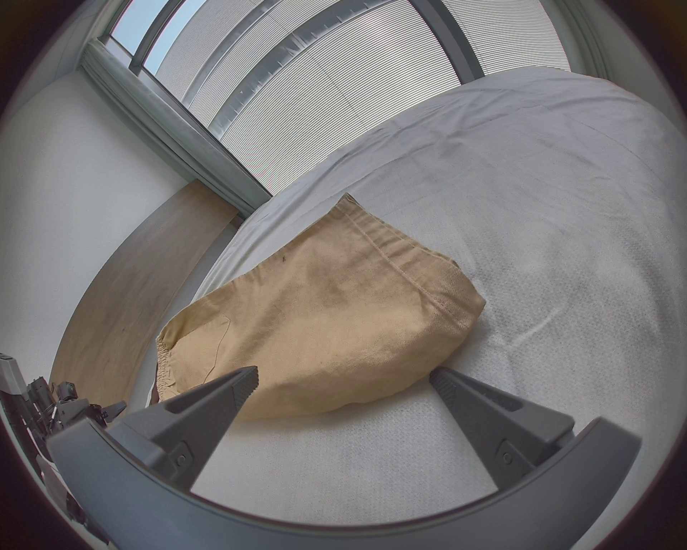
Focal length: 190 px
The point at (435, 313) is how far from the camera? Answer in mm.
84 millimetres

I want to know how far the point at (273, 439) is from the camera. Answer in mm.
119 millimetres

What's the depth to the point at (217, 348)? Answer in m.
0.213 metres

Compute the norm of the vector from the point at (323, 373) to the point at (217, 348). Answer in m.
0.201 metres

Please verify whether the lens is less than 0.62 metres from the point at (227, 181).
Nope

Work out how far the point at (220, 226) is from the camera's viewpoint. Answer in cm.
103.2 centimetres

